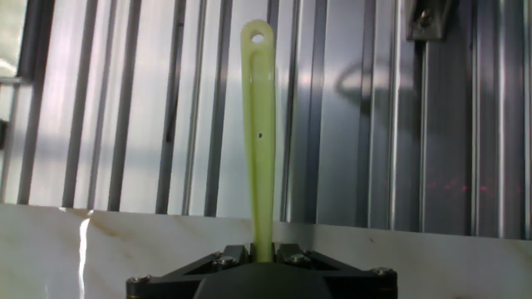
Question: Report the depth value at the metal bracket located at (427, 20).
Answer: 29.5 centimeters

